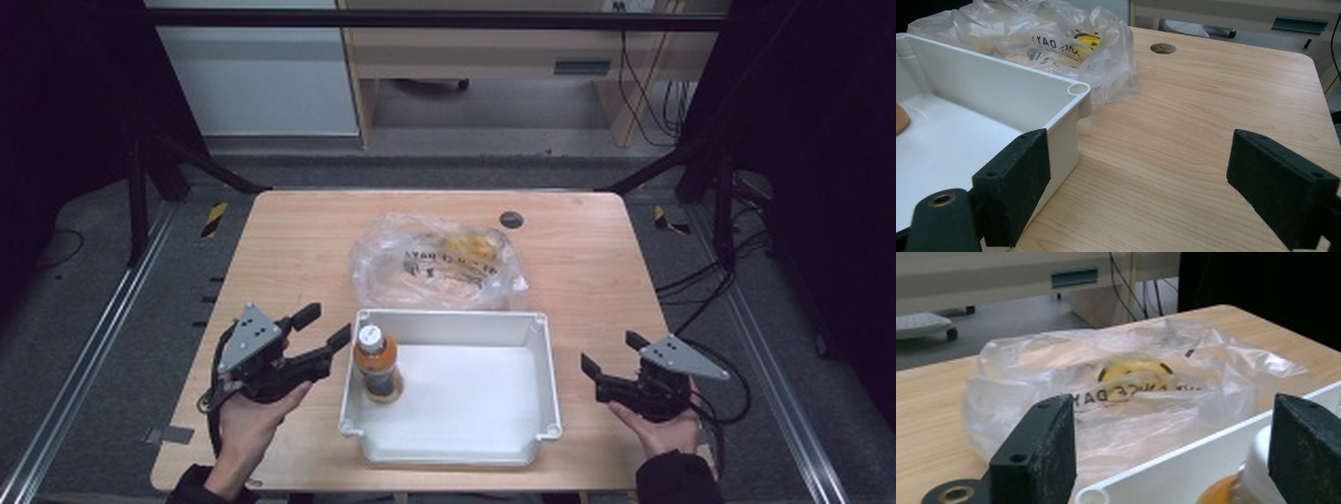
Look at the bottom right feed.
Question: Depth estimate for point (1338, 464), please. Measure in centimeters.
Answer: About 7.0 cm from the camera.

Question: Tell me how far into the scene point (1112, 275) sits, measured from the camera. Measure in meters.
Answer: 1.697 m or so.

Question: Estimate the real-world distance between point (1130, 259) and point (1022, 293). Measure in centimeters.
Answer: Close to 49.6 cm.

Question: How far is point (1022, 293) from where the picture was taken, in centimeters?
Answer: 153.0 cm.

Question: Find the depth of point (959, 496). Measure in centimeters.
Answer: Its depth is about 6.6 cm.

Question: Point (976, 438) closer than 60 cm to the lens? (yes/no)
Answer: yes

